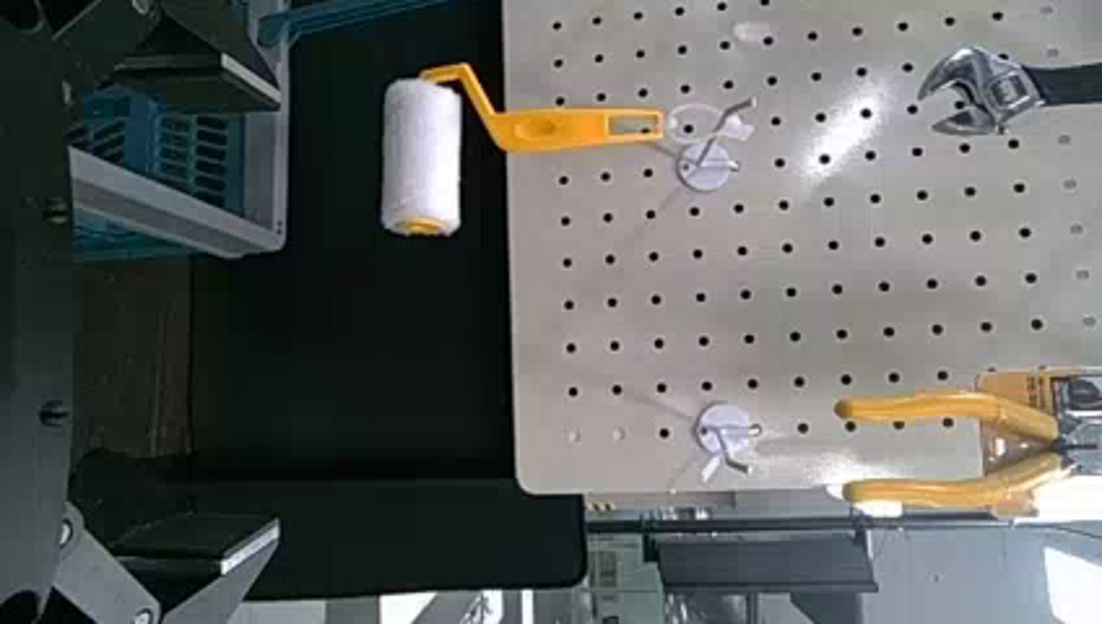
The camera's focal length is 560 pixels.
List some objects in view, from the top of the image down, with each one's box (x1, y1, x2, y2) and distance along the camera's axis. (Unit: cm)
white pegboard: [504, 0, 1102, 491]; 36.9 cm
yellow paint roller: [382, 62, 665, 237]; 30.6 cm
yellow handled pliers: [834, 393, 1102, 507]; 25.6 cm

